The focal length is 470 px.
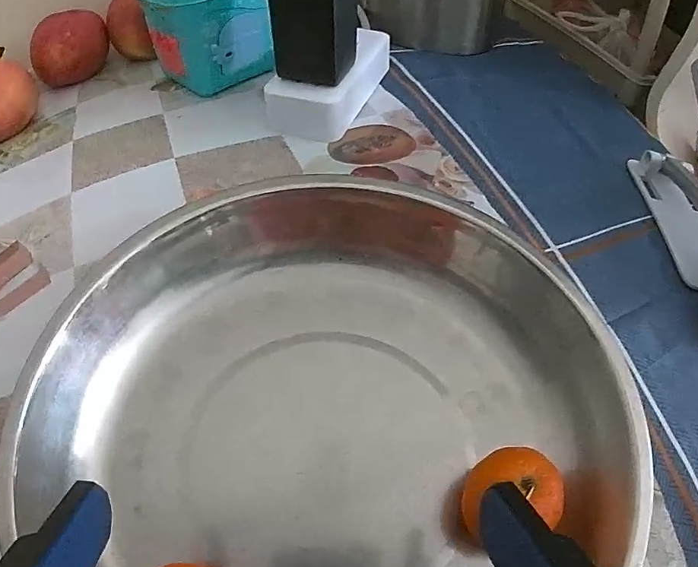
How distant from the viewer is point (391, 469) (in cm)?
16.2

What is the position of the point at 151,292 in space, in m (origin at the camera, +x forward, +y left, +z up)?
(0.184, 0.082, -0.002)

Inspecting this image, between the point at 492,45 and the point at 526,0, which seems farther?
the point at 526,0

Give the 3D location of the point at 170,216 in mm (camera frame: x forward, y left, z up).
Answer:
(187, 74, 30)

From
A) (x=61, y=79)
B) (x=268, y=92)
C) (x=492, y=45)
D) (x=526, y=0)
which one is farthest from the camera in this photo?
(x=526, y=0)

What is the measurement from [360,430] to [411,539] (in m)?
0.046

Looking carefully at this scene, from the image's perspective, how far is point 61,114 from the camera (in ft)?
0.988

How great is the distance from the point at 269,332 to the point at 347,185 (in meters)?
0.072

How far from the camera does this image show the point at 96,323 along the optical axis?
0.544 feet

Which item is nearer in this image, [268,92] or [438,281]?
[438,281]

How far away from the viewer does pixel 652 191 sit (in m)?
0.268

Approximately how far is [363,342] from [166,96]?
9.51 inches

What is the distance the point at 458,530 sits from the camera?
14.9 centimetres

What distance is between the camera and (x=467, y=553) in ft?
0.470

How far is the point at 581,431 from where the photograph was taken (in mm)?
159

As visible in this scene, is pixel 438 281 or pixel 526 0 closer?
pixel 438 281

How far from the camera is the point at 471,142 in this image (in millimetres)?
279

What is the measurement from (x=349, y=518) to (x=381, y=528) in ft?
0.040

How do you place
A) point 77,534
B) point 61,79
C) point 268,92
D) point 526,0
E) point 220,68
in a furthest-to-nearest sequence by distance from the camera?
1. point 526,0
2. point 61,79
3. point 220,68
4. point 268,92
5. point 77,534

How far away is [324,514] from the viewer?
15.1cm

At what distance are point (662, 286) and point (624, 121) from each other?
17.7 centimetres

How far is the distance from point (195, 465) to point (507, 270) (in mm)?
147

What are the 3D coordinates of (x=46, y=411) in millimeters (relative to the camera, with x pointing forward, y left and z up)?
(142, 112, -45)
